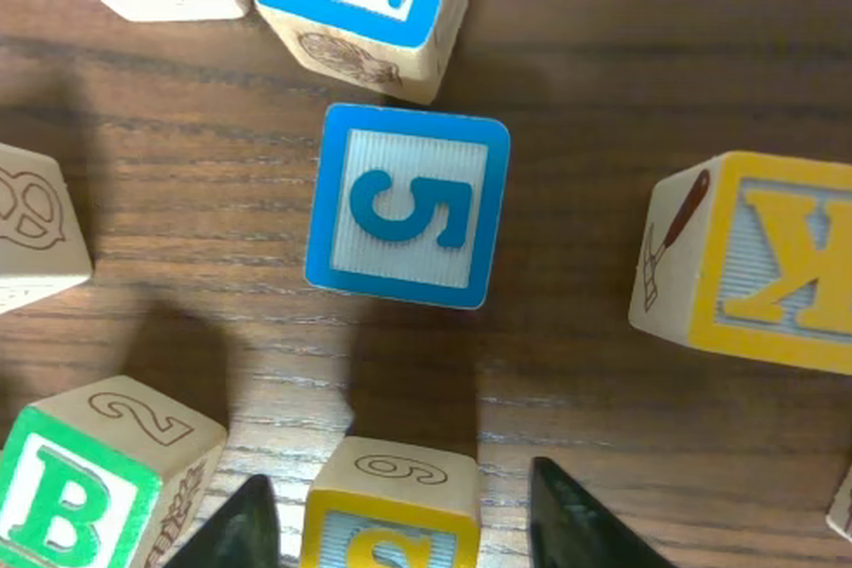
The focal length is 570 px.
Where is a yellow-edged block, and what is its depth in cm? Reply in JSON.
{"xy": [394, 501], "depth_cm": 9.4}
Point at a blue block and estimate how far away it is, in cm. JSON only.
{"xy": [413, 165], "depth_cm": 9.0}
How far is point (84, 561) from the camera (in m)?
0.102
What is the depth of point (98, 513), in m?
0.101
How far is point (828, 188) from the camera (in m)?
0.082
